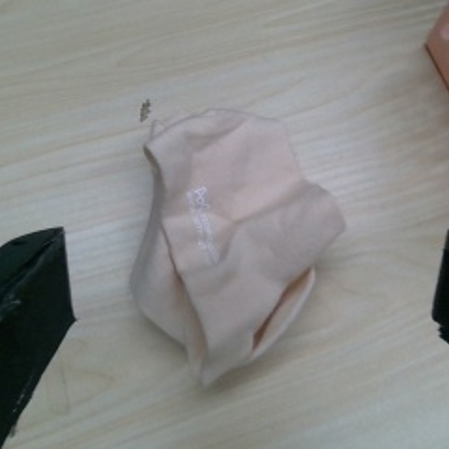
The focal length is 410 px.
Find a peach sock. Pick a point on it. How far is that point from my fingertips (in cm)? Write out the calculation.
Where the fingertips would meet: at (249, 251), depth ≈ 11.4 cm
Peach sock: at (231, 232), depth ≈ 18.9 cm
Ahead = object depth − fingertip depth = 18.9 − 11.4 = 7.5 cm
Right of the fingertips ≈ -0.2 cm
Down from the fingertips ≈ -0.4 cm
Distance = √(ahead² + right² + down²) = √(7.5² + (-0.2)² + (-0.4)²) = 7.5 cm
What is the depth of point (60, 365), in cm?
20.1
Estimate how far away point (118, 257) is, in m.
0.219
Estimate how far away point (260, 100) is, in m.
0.251
